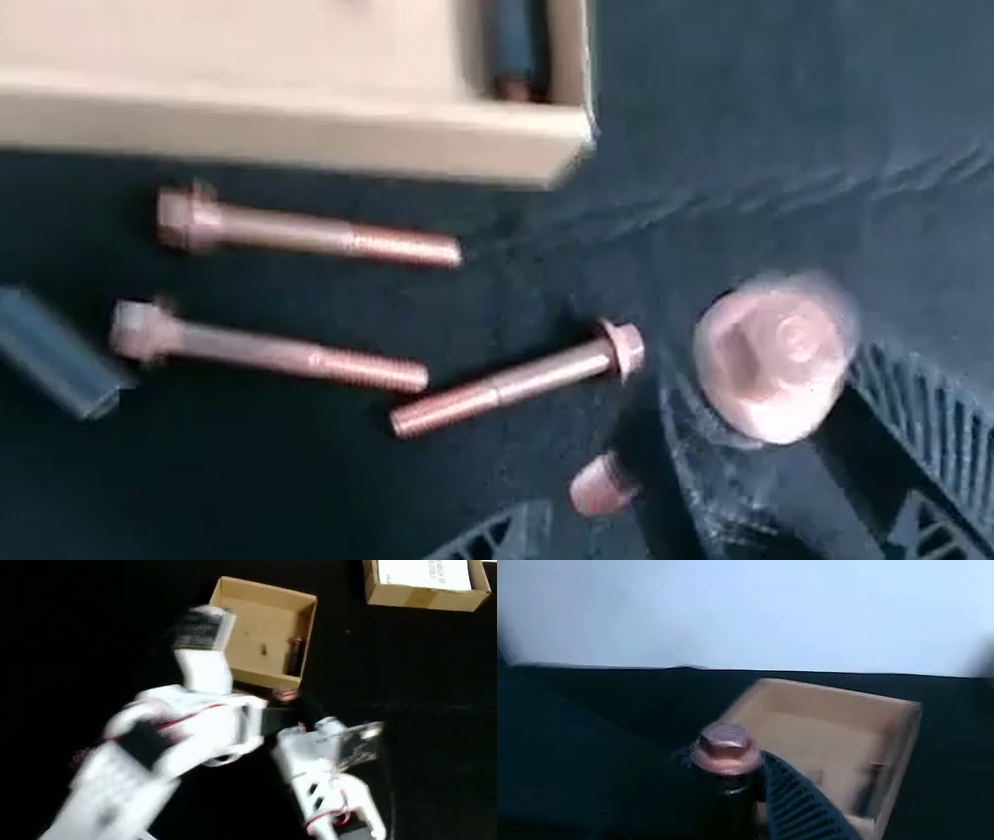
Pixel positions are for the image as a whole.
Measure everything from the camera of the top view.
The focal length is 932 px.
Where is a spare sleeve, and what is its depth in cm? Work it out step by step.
Position in the image: (48, 349)
Edge pixels: (26, 382), (70, 326)
Apparent size = sqrt((70 - 26)**2 + (382 - 326)**2) = 71 px
Real size ~ 1.7 cm
Distance from the camera = focal length * real size / apparent size = 932 * 1.7 / 71 = 22.3 cm
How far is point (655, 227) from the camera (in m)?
0.286
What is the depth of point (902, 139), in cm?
31.4
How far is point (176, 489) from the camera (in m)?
0.240
